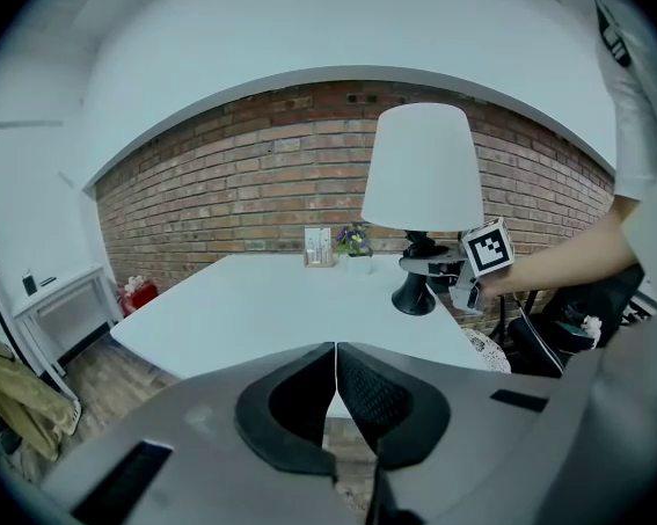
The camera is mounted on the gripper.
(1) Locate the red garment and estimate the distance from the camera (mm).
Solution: I'd need a view that shows the red garment, and this one doesn't.
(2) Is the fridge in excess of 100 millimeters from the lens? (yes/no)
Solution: The camera can't see the fridge from here.
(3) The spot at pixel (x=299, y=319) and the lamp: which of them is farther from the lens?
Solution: The spot at pixel (x=299, y=319)
